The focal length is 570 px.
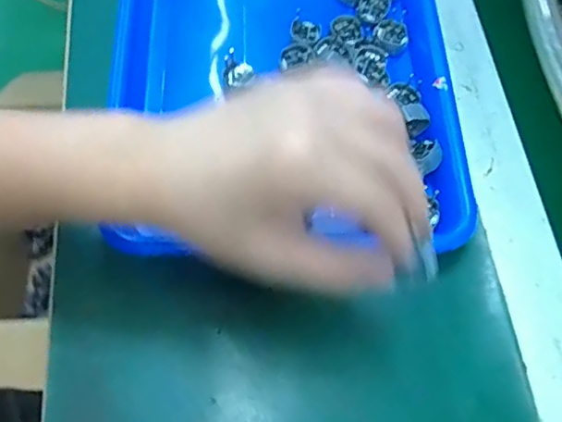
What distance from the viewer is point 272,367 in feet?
1.232

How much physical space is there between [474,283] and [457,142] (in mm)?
99

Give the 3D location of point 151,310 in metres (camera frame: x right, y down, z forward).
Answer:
(-0.086, 0.066, 0.373)

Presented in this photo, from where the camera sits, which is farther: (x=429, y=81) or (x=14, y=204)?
(x=429, y=81)

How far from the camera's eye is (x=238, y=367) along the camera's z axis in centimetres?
37.5

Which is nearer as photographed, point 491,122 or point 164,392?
point 164,392

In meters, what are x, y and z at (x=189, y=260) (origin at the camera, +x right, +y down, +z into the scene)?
(-0.061, 0.033, 0.377)

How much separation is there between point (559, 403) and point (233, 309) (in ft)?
0.707

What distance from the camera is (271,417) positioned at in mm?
365

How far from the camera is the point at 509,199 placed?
41.4 centimetres

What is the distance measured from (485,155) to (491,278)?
0.096 m

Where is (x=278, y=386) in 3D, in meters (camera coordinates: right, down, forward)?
(-0.002, 0.115, 0.371)

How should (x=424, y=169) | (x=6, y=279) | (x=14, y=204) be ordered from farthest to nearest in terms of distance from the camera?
1. (x=6, y=279)
2. (x=424, y=169)
3. (x=14, y=204)

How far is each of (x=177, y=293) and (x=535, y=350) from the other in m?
0.238

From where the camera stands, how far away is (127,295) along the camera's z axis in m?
0.369

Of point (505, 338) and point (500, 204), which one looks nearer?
point (505, 338)

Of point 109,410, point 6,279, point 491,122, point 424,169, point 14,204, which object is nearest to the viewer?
point 14,204

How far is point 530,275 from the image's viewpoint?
390 millimetres

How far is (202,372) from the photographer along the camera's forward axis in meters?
0.374

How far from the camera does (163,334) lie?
1.227 ft

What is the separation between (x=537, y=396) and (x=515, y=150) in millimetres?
181

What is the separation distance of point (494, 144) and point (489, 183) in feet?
0.118

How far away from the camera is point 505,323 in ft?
1.225
